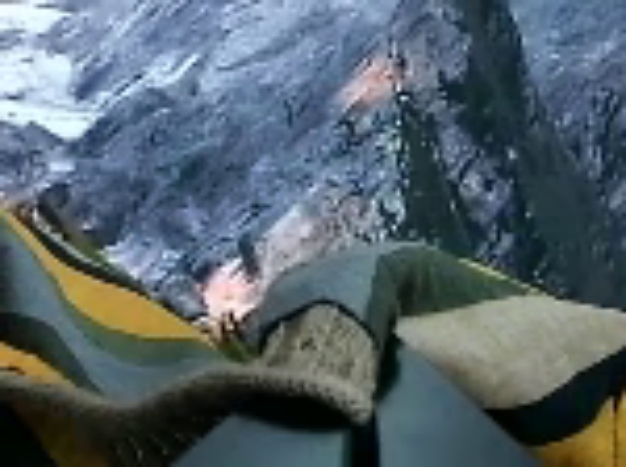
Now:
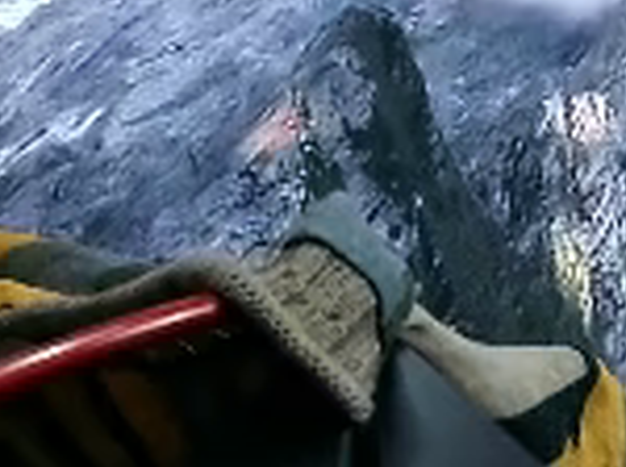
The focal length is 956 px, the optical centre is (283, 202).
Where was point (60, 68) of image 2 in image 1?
[156, 13]
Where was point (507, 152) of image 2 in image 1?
[601, 107]
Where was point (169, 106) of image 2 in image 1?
[264, 52]
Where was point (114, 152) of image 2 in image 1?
[210, 98]
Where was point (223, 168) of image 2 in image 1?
[319, 117]
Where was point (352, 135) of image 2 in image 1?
[448, 87]
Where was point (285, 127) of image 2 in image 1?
[381, 77]
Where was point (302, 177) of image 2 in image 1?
[398, 127]
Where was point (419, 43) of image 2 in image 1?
out of view
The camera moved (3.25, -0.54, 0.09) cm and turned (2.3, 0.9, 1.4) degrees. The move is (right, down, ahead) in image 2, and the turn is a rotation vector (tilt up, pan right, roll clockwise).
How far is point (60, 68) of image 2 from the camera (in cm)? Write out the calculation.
In image 1: (156, 13)
Lens distortion: small
With the camera's turn undone = (156, 13) rotated by (-2.3, -0.9, -1.4) degrees = (138, 56)
Parallax in x = 138 - 60 = 78 px
Pixels from centre = 138 - 283 = -145 px
Depth = (focal length * move right - pixels from centre * move ahead) / parallax = (956 * 3.25 - (-145) * 0.09) / 78 = (3107 - (-13.05)) / 78 = 3120.05 / 78 = 40.0 cm
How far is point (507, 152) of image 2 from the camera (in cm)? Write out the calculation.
In image 1: (601, 107)
Lens distortion: small
With the camera's turn undone = (601, 107) rotated by (-2.3, -0.9, -1.4) degrees = (581, 139)
Parallax in x = 581 - 507 = 74 px
Pixels from centre = 581 - 283 = 298 px
Depth = (focal length * move right - pixels from centre * move ahead) / parallax = (956 * 3.25 - 298 * 0.09) / 74 = (3107 - 26.82) / 74 = 3080.18 / 74 = 41.6 cm
